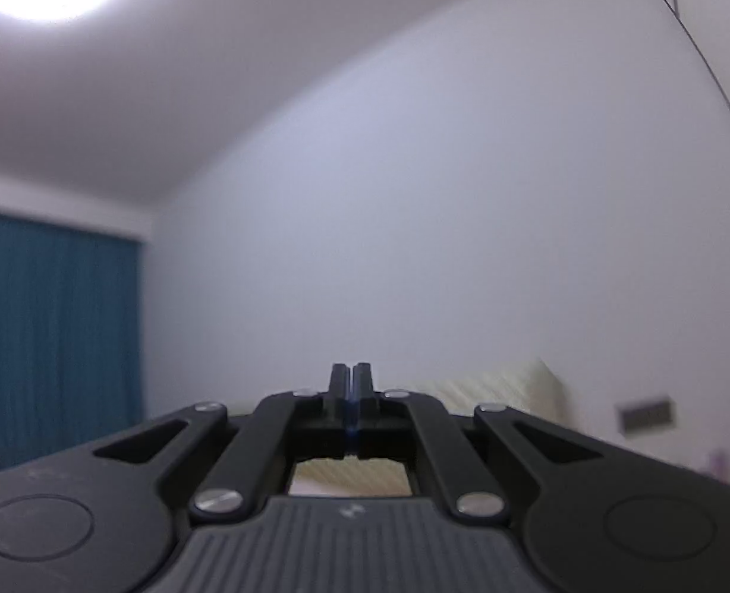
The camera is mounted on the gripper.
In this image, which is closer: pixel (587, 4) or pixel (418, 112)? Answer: pixel (587, 4)
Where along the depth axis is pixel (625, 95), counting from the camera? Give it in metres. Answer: ~1.15 metres
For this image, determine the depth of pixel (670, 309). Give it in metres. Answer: ~1.06 metres
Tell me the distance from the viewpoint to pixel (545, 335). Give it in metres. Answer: ~1.30 metres
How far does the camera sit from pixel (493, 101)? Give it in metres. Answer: ~1.45 metres
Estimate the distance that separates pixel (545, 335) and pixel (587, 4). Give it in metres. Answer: ~1.21 metres
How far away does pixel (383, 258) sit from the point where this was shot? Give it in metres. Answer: ~1.69 metres
